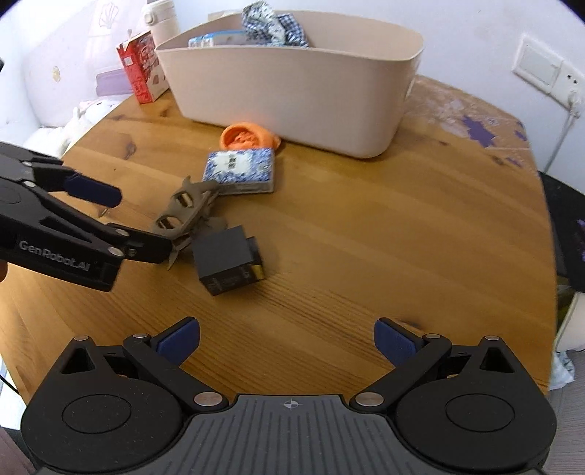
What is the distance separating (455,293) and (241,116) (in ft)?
0.85

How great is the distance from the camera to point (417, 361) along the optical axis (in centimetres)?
7.2

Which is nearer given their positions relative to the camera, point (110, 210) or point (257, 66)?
point (257, 66)

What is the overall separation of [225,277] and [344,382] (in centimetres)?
10.2

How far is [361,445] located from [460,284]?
0.600 ft

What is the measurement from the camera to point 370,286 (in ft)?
0.61

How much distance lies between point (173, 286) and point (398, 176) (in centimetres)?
22.2

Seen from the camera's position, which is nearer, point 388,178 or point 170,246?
point 170,246

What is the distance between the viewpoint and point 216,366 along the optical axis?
162 millimetres

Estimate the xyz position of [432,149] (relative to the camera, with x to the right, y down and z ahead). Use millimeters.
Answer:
(153, -117, 264)

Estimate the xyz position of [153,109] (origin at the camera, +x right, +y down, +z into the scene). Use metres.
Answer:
(-0.224, -0.224, 0.337)

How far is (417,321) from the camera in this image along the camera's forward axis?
172mm

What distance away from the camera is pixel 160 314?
180 mm

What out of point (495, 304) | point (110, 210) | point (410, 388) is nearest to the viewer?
point (410, 388)

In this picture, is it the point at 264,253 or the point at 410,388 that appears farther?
the point at 264,253

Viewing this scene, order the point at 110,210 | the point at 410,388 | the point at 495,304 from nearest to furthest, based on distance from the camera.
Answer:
1. the point at 410,388
2. the point at 495,304
3. the point at 110,210

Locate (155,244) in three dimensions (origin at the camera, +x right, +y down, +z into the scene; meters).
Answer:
(-0.099, -0.006, 0.173)

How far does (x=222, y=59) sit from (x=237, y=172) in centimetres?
10.9

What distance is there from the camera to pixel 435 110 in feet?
1.02

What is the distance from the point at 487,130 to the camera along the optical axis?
0.965 feet

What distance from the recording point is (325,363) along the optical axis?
16.1 cm

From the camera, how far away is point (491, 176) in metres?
0.24
